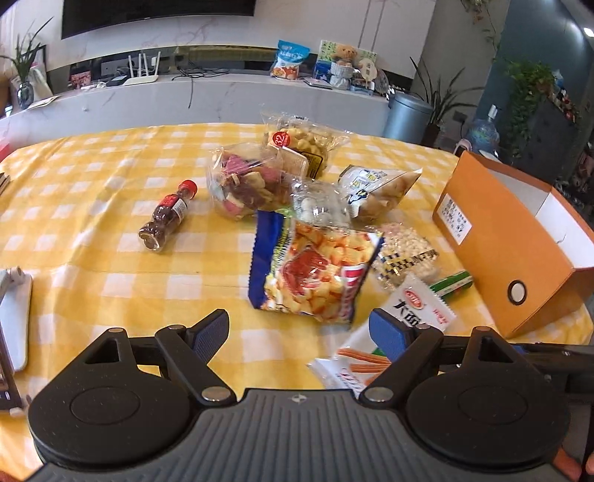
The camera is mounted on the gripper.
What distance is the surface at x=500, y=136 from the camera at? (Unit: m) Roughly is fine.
1.91 metres
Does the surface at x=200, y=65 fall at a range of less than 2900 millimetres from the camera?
yes
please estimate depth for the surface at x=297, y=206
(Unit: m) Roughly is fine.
0.25 metres
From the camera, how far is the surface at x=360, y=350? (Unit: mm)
189 millimetres
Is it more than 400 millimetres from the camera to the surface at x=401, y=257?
no
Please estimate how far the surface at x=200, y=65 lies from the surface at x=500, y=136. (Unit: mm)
2564 millimetres
